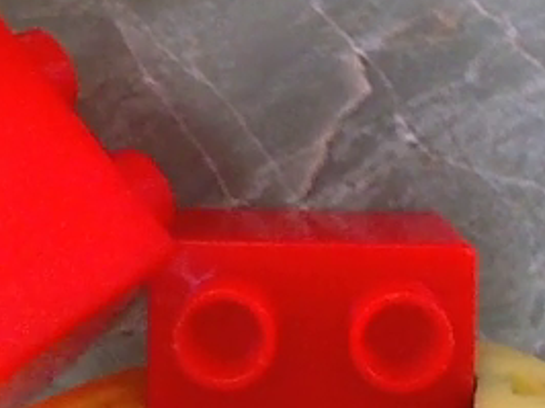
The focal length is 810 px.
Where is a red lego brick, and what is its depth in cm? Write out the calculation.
Location: (312, 335)
Edge pixels: (148, 401), (472, 401)
Apparent size = 472 - 148 = 324 px
Real size ≈ 3.0 cm
Depth = focal length · real size / apparent size = 810 · 3.0 / 324 = 7.5 cm
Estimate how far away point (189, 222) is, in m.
0.083
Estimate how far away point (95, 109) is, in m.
0.099
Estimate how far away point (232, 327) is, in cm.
7.3
